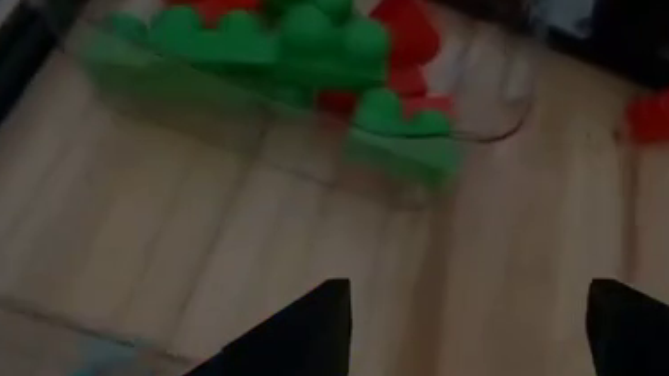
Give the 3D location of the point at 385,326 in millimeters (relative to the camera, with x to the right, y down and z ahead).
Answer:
(29, 79, 326)

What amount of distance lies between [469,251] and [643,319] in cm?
27.6

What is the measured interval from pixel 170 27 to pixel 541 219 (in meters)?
0.248

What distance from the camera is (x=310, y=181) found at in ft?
1.173

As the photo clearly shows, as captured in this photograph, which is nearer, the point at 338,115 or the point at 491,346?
the point at 491,346

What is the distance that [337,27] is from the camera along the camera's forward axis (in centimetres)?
32.9

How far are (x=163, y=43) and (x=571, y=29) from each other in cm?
28.8

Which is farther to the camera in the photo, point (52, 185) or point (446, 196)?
point (446, 196)

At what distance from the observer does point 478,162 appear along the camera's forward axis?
0.381 metres

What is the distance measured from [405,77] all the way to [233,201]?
125 mm

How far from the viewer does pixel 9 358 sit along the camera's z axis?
0.296 meters

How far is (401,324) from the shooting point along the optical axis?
32.7 cm

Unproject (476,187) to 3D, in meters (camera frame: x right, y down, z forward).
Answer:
(0.094, -0.001, 0.372)

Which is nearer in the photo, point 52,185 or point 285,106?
point 52,185

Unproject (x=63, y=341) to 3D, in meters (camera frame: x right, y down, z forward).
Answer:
(-0.131, 0.075, 0.302)

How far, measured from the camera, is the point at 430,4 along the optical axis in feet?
1.417

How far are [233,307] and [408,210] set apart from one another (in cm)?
11.8

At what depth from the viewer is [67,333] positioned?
304mm

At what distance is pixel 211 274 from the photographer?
0.326 m

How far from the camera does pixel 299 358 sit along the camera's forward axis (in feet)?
0.245
